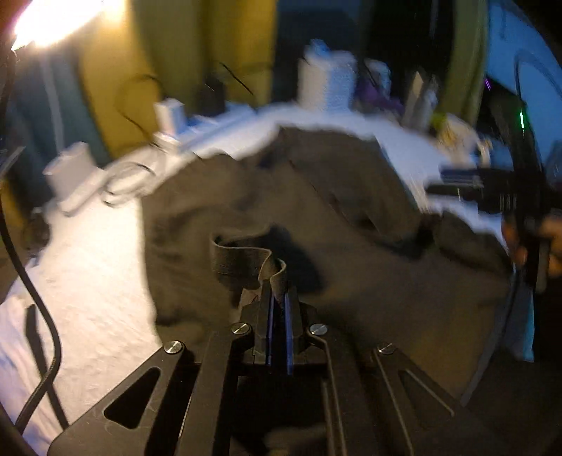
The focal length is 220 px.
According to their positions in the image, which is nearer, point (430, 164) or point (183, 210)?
point (183, 210)

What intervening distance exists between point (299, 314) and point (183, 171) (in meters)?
0.258

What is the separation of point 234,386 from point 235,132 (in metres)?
0.384

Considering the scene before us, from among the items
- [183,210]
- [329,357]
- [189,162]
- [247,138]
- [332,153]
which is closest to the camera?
[329,357]

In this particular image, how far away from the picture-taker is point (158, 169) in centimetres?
28.5

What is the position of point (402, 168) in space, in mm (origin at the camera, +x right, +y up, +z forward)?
(205, 107, 310)

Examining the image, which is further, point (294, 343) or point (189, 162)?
point (189, 162)

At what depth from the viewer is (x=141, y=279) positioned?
17.8cm

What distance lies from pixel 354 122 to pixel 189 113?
0.341 m

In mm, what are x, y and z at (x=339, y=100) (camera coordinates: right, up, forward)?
(139, 309, 424)

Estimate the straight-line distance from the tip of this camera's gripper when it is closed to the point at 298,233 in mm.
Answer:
95

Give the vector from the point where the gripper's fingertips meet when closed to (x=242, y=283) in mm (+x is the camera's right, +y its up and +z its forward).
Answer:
(-28, -3, 25)

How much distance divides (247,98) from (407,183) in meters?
0.368

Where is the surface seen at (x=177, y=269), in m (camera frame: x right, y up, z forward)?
(-0.090, -0.033, 0.174)

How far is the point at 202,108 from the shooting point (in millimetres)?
344

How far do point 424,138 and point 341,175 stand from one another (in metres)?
0.330

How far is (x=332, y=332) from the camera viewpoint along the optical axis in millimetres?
70

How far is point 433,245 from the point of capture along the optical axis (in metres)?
0.207

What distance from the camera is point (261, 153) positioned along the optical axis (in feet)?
0.940

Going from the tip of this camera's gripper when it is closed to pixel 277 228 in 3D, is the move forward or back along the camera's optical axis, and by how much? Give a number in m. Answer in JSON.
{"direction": "forward", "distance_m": 0.084}

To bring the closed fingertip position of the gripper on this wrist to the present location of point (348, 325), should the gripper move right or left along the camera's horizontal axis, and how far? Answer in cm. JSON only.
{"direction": "right", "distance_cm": 5.7}

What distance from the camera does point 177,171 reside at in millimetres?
269

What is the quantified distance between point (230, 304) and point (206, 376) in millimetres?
113

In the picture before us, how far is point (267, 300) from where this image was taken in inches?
3.65

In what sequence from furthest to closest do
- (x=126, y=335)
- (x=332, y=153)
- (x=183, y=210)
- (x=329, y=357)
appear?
(x=332, y=153)
(x=183, y=210)
(x=126, y=335)
(x=329, y=357)

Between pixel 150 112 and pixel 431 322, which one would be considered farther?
pixel 150 112

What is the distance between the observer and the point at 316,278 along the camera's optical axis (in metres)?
0.186
